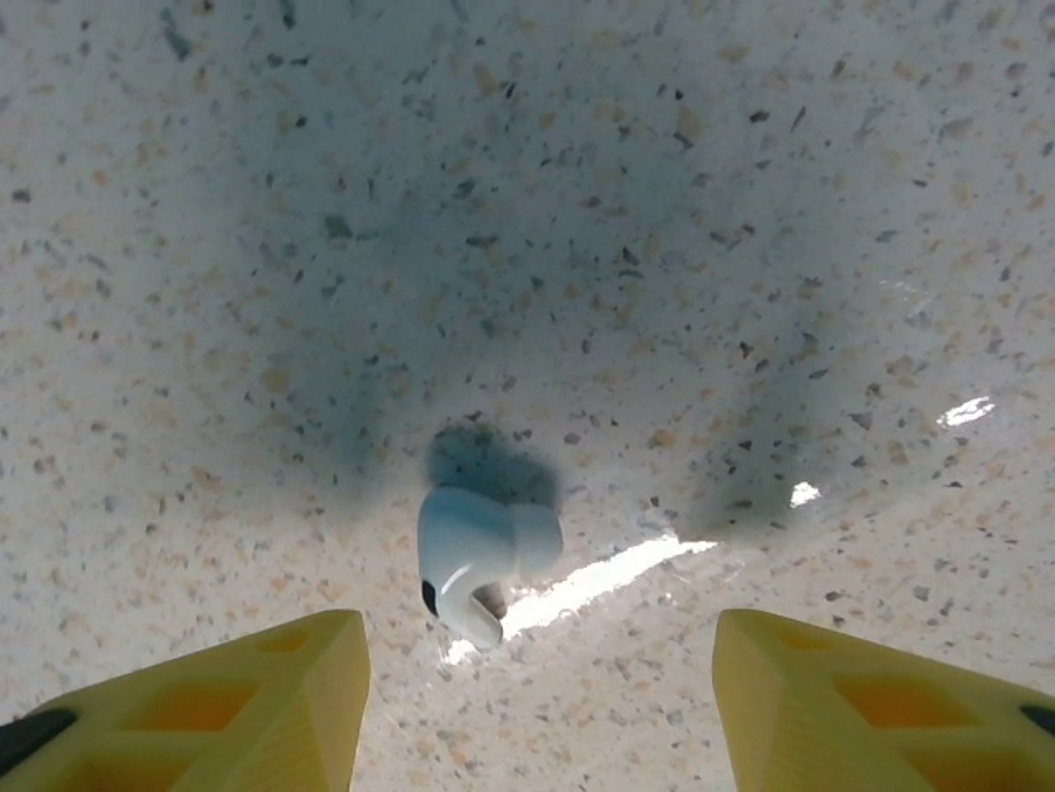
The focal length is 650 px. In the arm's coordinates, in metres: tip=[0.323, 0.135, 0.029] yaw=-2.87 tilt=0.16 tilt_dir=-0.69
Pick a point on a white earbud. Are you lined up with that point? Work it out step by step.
White earbud: at (478, 540)
Spot straight below the gripper: (548, 564)
Gap right in the picture ≈ -0.009 m
Gap up in the picture ≈ 0.012 m
Picture right, in the arm's axes = (cos(yaw), sin(yaw)) = (cos(-2.87), sin(-2.87)) = (-0.963, -0.268)
Picture up, in the arm's axes = (-sin(yaw), cos(yaw)) = (0.268, -0.963)
Move = gap right · picture right + gap up · picture up = -0.009 · (-0.963, -0.268) + 0.012 · (0.268, -0.963) = (0.012, -0.009) m
New position = tip + move = (0.323, 0.135) + (0.012, -0.009) = (0.335, 0.126) m
Length of the move = √(0.012² + (-0.009)²) = 0.015 m
Lined up (within 0.02 m)? 0.015 < 0.02, so yes
